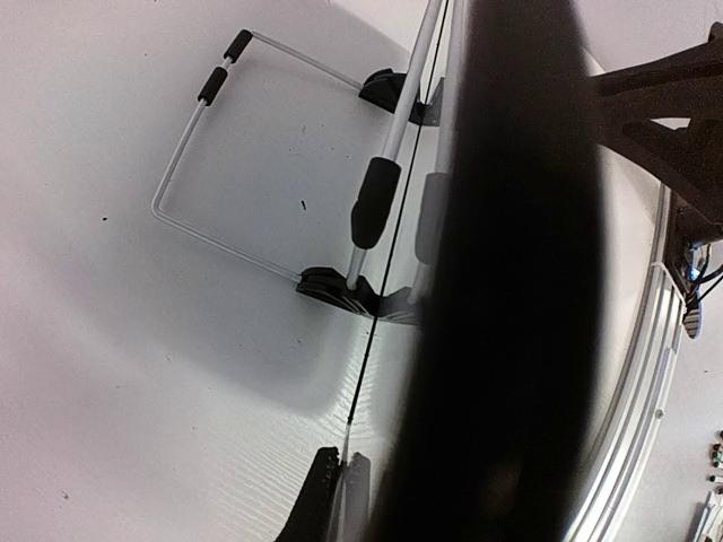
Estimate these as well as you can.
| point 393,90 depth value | 10.5 inches |
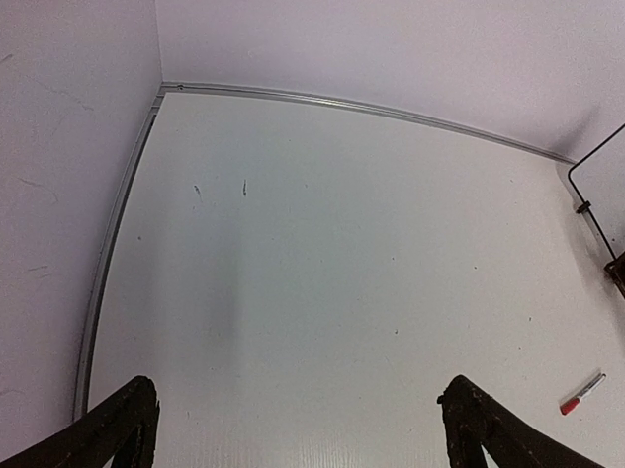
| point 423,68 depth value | 20.6 inches |
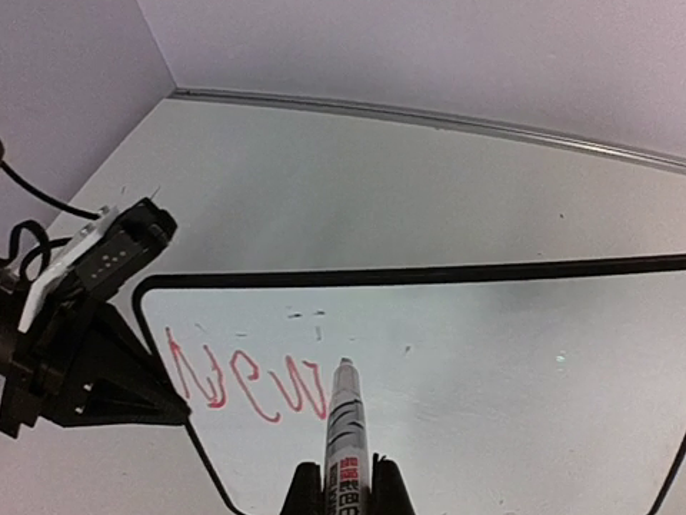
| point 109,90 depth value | 27.3 inches |
